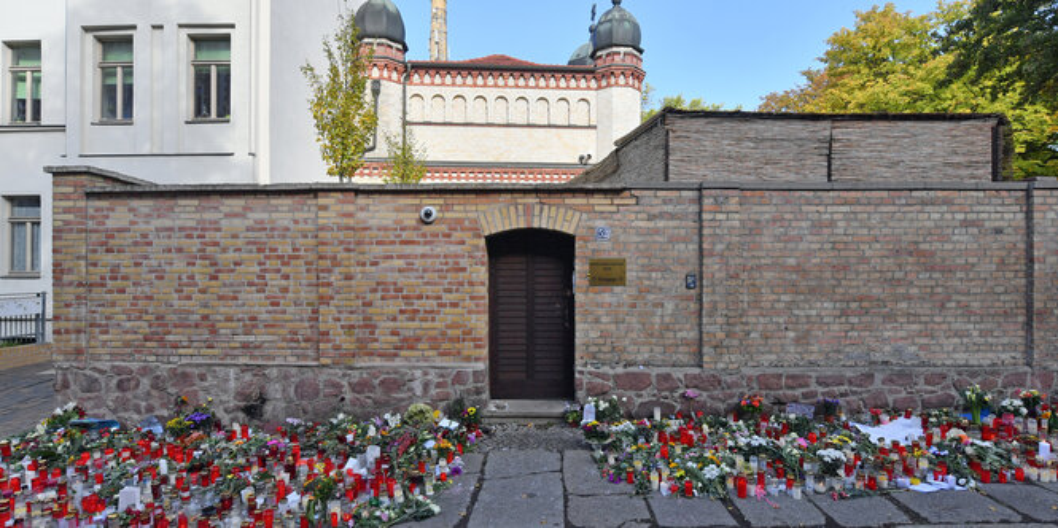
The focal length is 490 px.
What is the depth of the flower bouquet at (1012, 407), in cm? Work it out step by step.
Edge pixels: (996, 408), (1027, 410)
True span ≈ 37.3 cm
Span in the image = √((1027 - 996)² + (410 - 408)²) = 31 px
Depth = focal length · true span / span in the image = 490 · 37.3 / 31 = 589.6 cm
